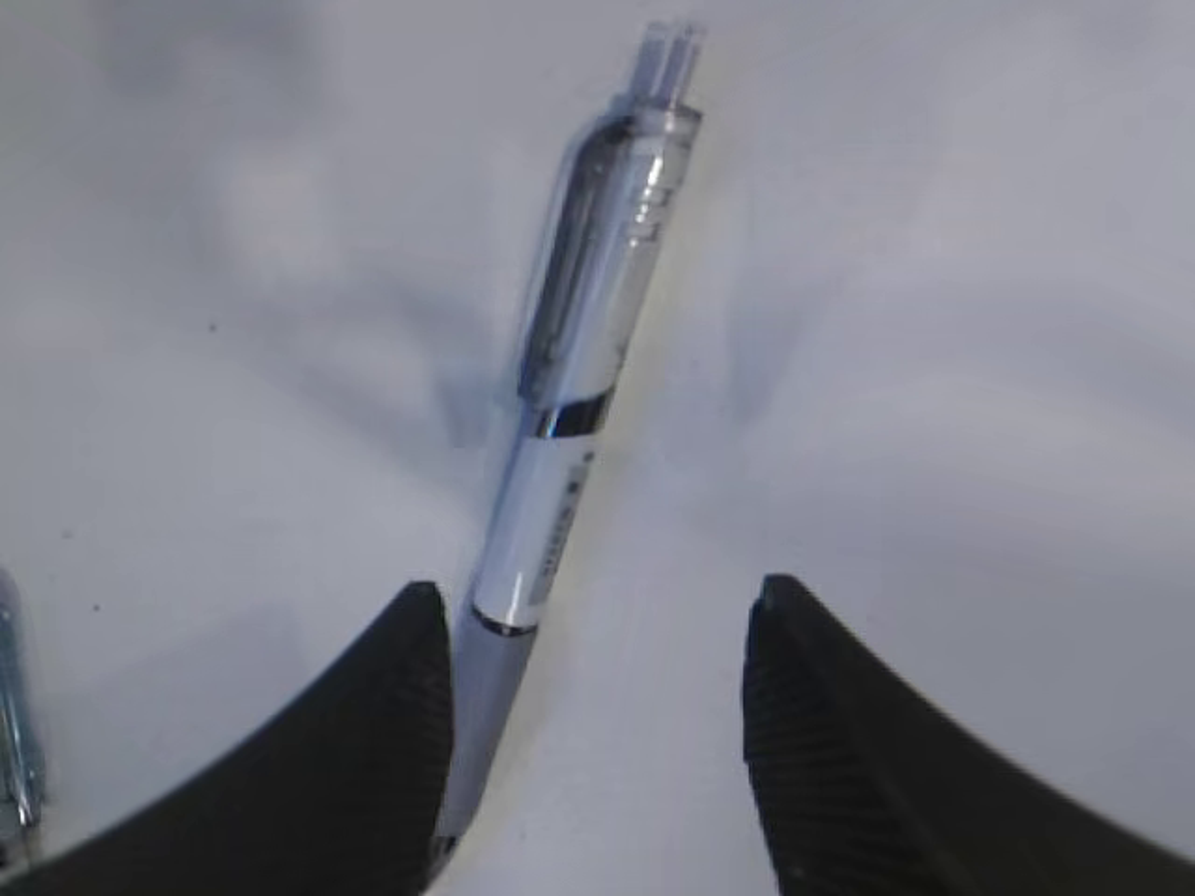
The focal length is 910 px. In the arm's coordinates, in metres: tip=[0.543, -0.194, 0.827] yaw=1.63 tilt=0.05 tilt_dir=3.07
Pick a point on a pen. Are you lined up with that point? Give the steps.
Pen: pixel (628, 167)
Where the gripper would land: (588, 513)
Error right in the image ≈ 0.006 m
Error up in the image ≈ 0.053 m
Image right, in the arm's axes = (cos(yaw), sin(yaw)) = (cos(1.63), sin(1.63)) = (-0.059, 0.998)
Image up, in the arm's axes = (-sin(yaw), cos(yaw)) = (-0.998, -0.059)
Move = error right * image right + error up * image up = 0.006 * (-0.059, 0.998) + 0.053 * (-0.998, -0.059) = (-0.053, 0.003) m
Goal = tip + move = (0.543, -0.194) + (-0.053, 0.003) = (0.490, -0.191) m
Distance to move = sqrt((-0.053)^2 + 0.003^2) = 0.053 m
Lined up (within 0.02 m)? 0.053 >= 0.02, so no
